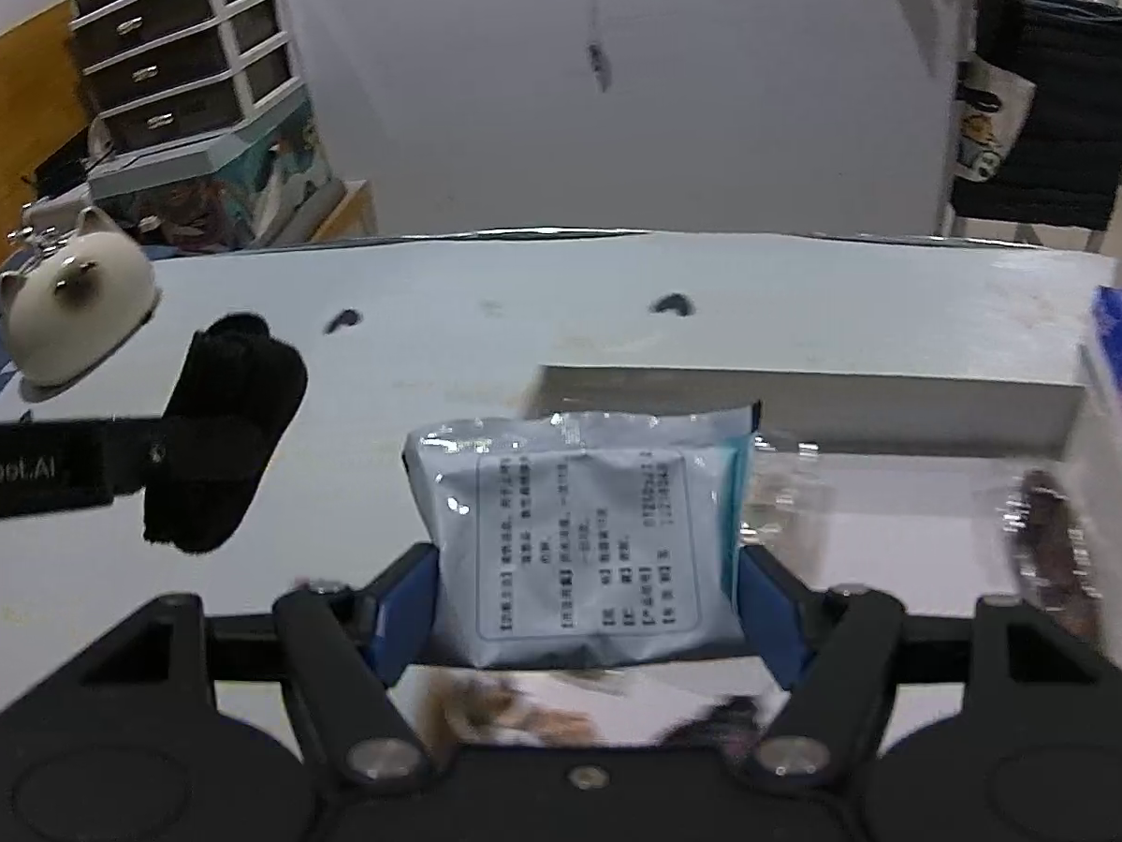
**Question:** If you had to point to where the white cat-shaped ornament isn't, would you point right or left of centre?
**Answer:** right

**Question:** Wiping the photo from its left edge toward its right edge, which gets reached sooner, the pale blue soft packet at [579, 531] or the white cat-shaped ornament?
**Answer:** the white cat-shaped ornament

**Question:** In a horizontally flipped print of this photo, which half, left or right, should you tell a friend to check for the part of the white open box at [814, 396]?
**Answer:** left

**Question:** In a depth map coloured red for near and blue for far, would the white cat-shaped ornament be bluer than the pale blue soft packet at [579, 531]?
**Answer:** yes

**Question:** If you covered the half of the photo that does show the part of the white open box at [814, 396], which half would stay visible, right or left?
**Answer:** left

